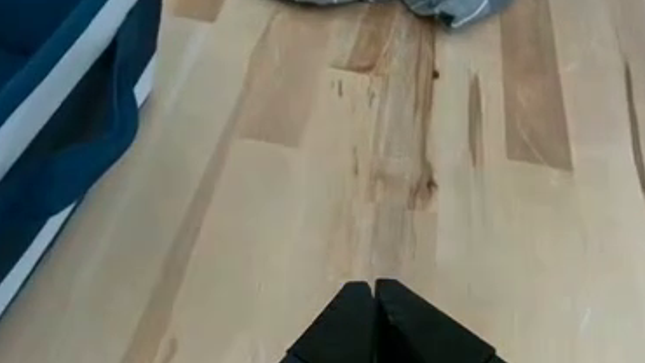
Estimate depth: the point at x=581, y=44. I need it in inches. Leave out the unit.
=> 18.4
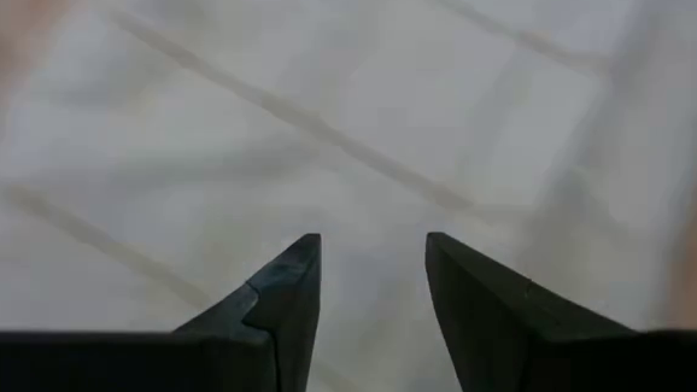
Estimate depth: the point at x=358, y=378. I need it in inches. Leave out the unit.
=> 5.9
